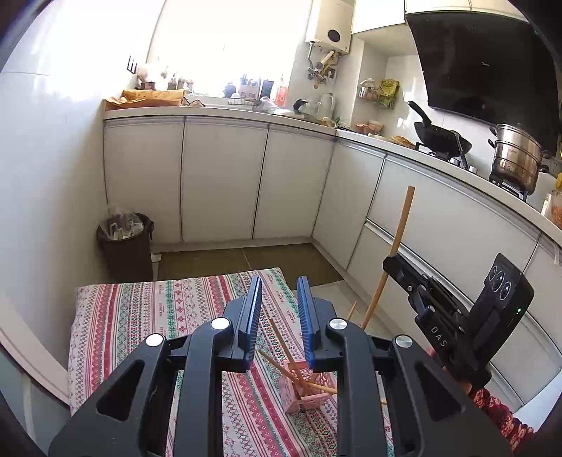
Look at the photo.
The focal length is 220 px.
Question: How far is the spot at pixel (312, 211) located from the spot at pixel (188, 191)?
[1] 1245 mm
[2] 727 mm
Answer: 2

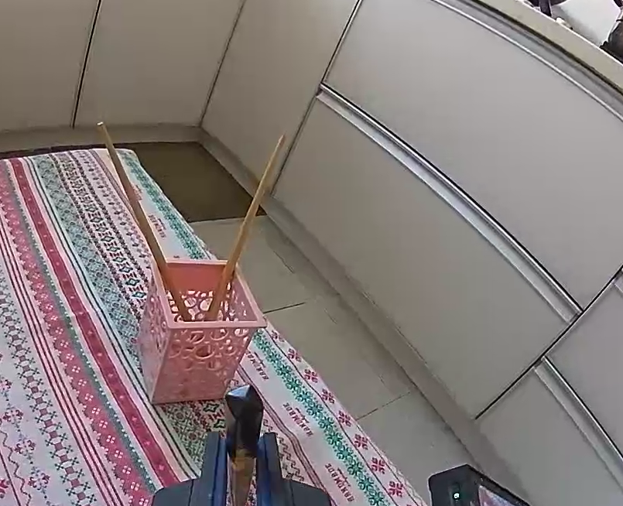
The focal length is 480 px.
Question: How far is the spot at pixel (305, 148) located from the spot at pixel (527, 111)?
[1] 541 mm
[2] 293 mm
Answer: 1

